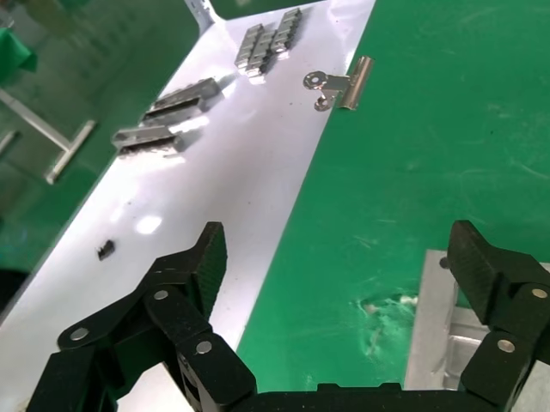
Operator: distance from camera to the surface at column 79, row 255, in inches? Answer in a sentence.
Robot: The distance from the camera to the surface at column 79, row 255 is 23.1 inches.
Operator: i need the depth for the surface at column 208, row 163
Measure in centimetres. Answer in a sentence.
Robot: The depth of the surface at column 208, row 163 is 57.6 centimetres.
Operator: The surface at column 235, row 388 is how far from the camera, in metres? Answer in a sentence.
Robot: The distance between the lens and the surface at column 235, row 388 is 0.079 metres.
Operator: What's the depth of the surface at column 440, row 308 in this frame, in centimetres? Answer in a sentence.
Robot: The surface at column 440, row 308 lies at roughly 19.0 centimetres from the camera.
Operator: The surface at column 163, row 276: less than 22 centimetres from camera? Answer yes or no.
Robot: yes
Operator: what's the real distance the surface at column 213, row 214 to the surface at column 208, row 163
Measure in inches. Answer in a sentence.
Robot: The straight-line distance between the surface at column 213, row 214 and the surface at column 208, row 163 is 4.0 inches.
